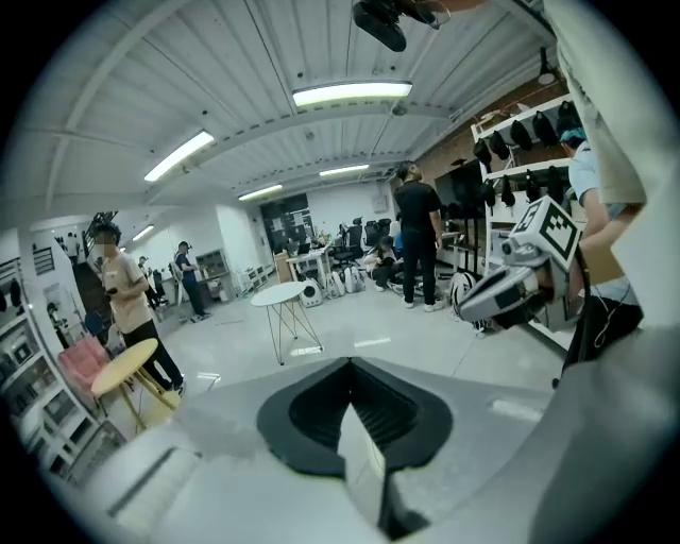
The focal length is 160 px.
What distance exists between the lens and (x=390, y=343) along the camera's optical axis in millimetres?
1401

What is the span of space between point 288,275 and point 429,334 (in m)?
2.22

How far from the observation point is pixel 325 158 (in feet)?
10.79

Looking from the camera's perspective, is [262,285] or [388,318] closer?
[388,318]

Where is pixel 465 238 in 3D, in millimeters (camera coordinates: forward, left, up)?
(1915, -1734, 512)

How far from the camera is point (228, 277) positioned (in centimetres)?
347.7

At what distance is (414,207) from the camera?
138.6 cm

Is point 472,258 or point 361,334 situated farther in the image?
point 472,258

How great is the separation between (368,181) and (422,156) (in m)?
1.79

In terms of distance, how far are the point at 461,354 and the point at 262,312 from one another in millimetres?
2785

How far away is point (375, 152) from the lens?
10.660 feet

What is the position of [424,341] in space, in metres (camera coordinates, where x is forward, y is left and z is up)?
(1.316, -0.746, -0.614)

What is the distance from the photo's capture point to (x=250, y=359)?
4.808 feet

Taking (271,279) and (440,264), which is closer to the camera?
(440,264)

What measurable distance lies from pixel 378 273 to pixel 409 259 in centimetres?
82.4

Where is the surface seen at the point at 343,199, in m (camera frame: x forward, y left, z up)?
(4.441, -0.022, 2.217)

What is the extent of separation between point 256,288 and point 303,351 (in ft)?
10.47

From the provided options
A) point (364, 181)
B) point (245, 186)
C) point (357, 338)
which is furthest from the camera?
point (364, 181)

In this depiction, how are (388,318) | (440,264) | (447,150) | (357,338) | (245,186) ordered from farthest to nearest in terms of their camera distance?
1. (245,186)
2. (440,264)
3. (447,150)
4. (388,318)
5. (357,338)

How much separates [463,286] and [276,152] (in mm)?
3721

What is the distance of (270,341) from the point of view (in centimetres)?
174.2

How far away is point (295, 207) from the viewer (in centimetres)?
460.1

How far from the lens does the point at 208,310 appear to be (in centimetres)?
308.6
